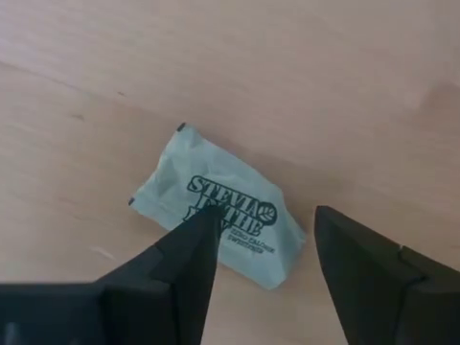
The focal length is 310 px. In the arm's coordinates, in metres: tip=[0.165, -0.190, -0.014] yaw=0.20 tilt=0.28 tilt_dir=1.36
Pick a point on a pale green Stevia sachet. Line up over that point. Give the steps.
Pale green Stevia sachet: at (233, 182)
Going straight down, the gripper lands at: (265, 226)
Error right in the picture ≈ -0.012 m
Error up in the picture ≈ 0.017 m
Picture right, in the arm's axes = (cos(yaw), sin(yaw)) = (cos(0.20), sin(0.20)) = (0.980, 0.199)
Picture up, in the arm's axes = (-sin(yaw), cos(yaw)) = (-0.199, 0.980)
Move = error right × picture right + error up × picture up = -0.012 × (0.980, 0.199) + 0.017 × (-0.199, 0.980) = (-0.015, 0.014) m
New position = tip + move = (0.165, -0.190) + (-0.015, 0.014) = (0.150, -0.176) m
Distance to move = √((-0.015)² + 0.014²) = 0.021 m
Lined up before moving (within 0.02 m)? 0.021 ≥ 0.02, so no
